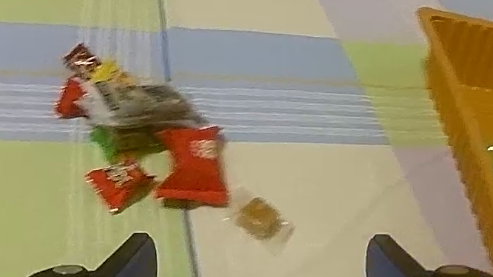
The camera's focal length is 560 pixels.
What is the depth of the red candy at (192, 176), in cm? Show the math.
Actual size ~ 5.3 cm
Opposite edges: (192, 128), (192, 202)
Size in the image = 202 - 128 = 74 px
Distance = focal length * actual size / size in the image = 560 * 5.3 / 74 = 40.1 cm
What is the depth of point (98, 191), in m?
0.355
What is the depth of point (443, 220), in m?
0.402
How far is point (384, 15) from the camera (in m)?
0.617
